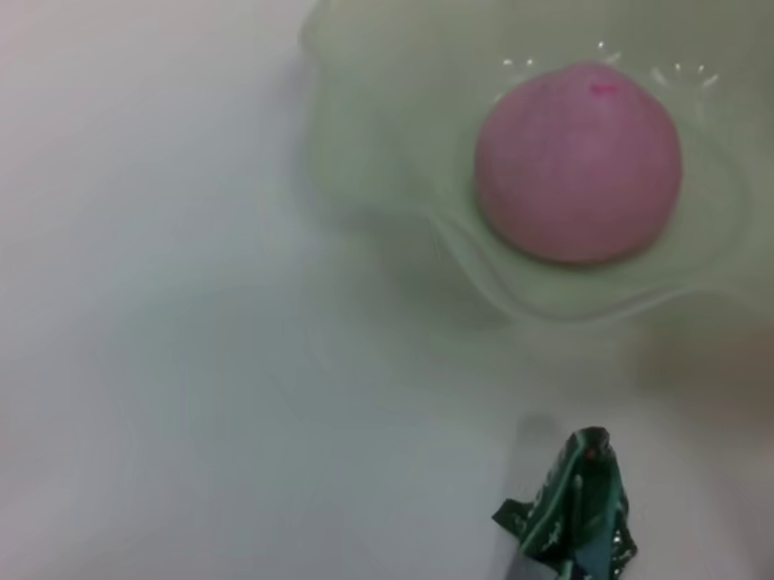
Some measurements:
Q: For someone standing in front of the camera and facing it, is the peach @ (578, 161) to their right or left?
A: Left
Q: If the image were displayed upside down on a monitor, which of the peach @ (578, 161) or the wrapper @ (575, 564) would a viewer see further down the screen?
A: The peach
